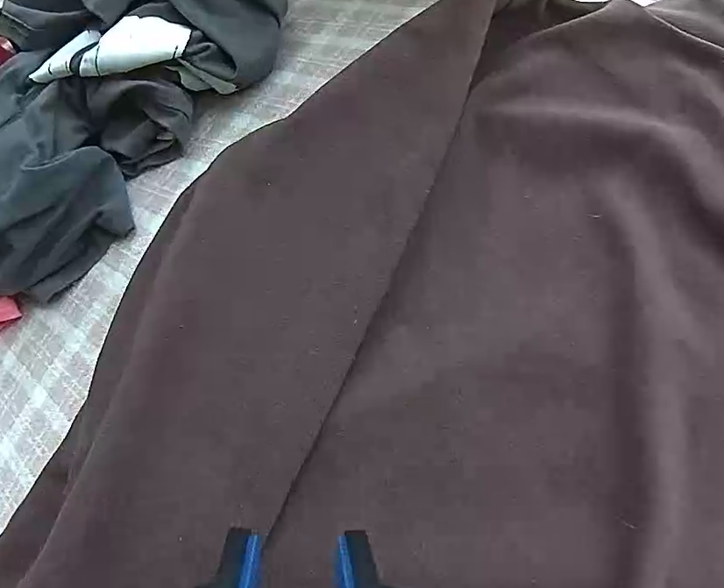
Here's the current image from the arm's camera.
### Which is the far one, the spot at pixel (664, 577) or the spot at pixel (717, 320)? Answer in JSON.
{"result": "spot at pixel (717, 320)"}

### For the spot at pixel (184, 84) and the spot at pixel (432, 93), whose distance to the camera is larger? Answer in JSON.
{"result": "spot at pixel (184, 84)"}

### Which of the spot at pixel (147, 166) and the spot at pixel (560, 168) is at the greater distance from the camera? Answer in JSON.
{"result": "spot at pixel (147, 166)"}

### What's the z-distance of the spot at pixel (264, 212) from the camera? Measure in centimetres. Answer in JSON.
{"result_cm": 22.1}

